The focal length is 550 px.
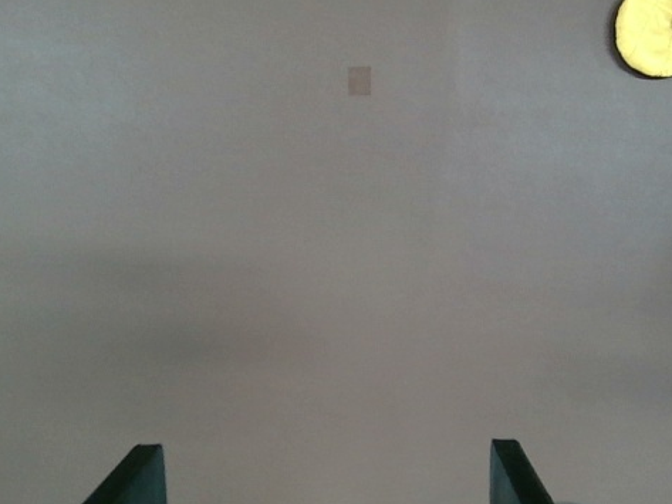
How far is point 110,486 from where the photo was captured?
0.426 ft

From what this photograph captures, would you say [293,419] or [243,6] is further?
[293,419]

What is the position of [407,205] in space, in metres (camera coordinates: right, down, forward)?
(0.076, -0.050, 0.582)

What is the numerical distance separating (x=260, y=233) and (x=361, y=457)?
0.909 ft

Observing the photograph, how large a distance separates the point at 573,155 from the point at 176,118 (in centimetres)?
41.9

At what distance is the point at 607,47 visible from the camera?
1.805ft

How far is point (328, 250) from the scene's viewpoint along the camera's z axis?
592 mm

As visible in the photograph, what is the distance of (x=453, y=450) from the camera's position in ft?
2.03

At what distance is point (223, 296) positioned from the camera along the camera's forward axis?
1.985ft

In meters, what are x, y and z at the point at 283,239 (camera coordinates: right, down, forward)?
(-0.055, -0.014, 0.593)

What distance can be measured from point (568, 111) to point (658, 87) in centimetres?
9.7

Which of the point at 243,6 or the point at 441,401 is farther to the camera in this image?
the point at 441,401

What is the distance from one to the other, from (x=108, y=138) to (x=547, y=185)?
466 mm

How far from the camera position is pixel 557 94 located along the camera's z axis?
559 mm

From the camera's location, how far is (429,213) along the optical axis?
0.58 metres

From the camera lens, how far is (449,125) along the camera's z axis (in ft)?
1.86

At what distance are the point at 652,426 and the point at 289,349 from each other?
16.54 inches

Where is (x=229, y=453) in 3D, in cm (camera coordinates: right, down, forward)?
(-12.0, 22.8, 63.0)

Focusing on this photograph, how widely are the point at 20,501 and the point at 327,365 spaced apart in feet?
1.28

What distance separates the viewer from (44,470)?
64.4 cm
